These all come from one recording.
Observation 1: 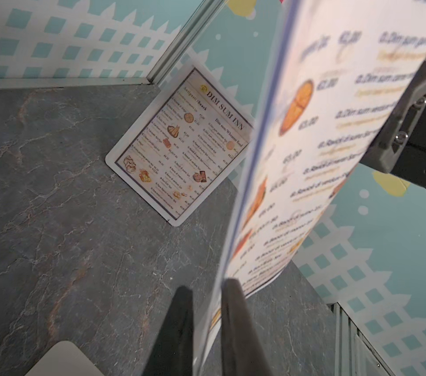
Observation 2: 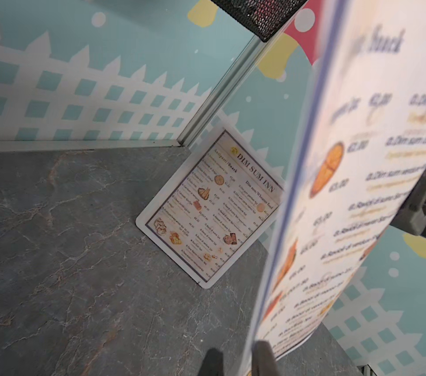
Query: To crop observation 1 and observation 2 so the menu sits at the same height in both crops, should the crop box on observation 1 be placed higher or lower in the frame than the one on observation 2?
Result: higher
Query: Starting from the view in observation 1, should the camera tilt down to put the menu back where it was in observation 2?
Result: no
